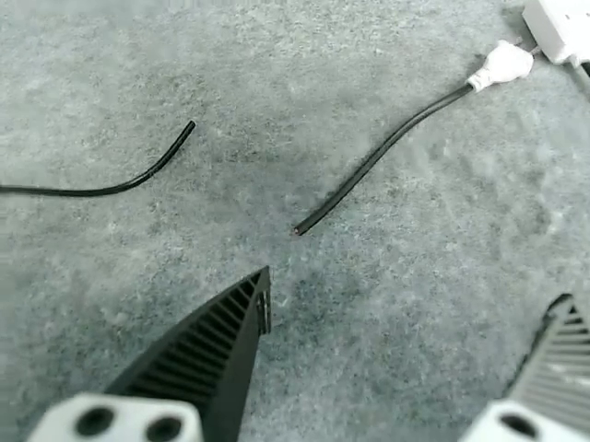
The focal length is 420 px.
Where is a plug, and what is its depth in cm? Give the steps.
Position in the image: (509, 63)
Endpoints: (486, 58), (513, 79)
Apparent size = √((513 - 486)² + (79 - 58)²) = 34 px
Physical size ≈ 1.9 cm
Distance = focal length · physical size / apparent size = 420 · 1.9 / 34 = 23.5 cm
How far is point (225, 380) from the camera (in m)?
0.091
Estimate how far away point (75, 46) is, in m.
0.299
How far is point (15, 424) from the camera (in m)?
0.182
